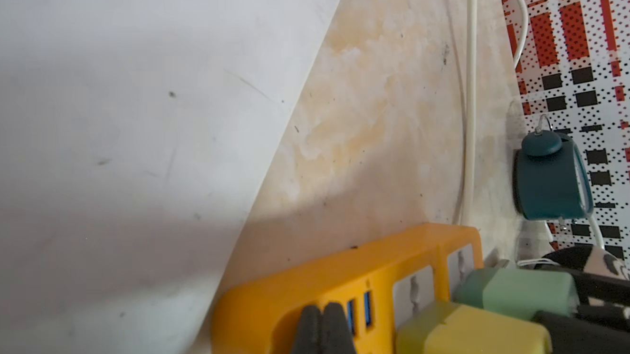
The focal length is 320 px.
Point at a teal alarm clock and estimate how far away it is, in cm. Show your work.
Pixel: (553, 194)
Edge pixels: (551, 130), (554, 219)
Size in the image = √((554 − 551)² + (219 − 130)²) = 89 px
Real size ≈ 8.8 cm
Distance = focal length × real size / size in the image = 320 × 8.8 / 89 = 31.6 cm
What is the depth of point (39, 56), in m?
0.070
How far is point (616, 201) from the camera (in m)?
0.446
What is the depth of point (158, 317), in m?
0.084
